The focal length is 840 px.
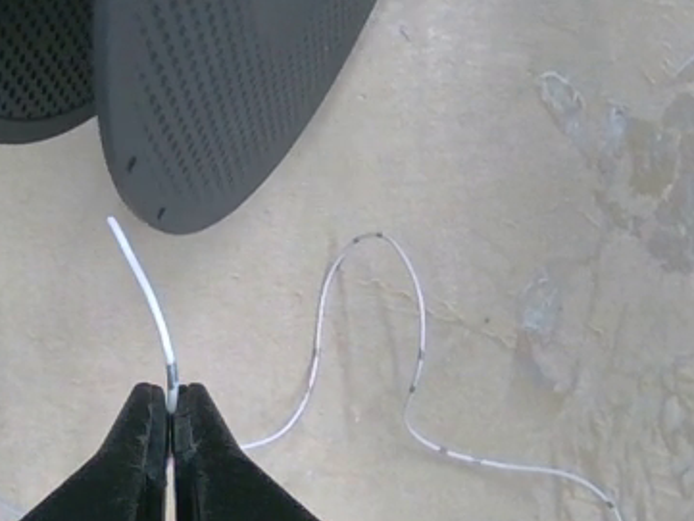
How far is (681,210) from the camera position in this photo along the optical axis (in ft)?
1.139

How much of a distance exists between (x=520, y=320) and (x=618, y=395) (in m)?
0.047

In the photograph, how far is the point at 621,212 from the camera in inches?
13.49

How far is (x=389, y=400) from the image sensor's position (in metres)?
0.321

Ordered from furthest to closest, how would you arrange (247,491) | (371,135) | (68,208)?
(371,135)
(68,208)
(247,491)

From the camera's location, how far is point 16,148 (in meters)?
0.299

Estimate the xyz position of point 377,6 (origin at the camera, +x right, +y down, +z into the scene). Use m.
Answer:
(0.010, -0.095, 0.329)

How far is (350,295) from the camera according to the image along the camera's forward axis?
320 millimetres

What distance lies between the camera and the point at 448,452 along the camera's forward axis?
1.061 feet

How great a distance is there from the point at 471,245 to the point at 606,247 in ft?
0.168

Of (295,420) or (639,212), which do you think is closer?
(295,420)

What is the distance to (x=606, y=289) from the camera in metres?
0.340

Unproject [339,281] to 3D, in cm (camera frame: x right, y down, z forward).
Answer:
(-0.4, 0.8, 32.0)

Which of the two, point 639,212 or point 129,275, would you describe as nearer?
point 129,275

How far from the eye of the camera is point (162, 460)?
4.16 inches

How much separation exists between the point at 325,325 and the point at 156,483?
0.223 metres

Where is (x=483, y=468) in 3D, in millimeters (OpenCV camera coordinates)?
(50, 79, 326)

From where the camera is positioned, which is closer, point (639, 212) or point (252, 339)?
point (252, 339)

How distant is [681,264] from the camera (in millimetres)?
346

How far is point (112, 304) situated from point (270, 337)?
0.060 metres

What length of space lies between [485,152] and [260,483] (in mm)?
253

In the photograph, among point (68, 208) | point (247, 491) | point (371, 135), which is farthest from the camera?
point (371, 135)

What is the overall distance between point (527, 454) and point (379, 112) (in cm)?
14.0
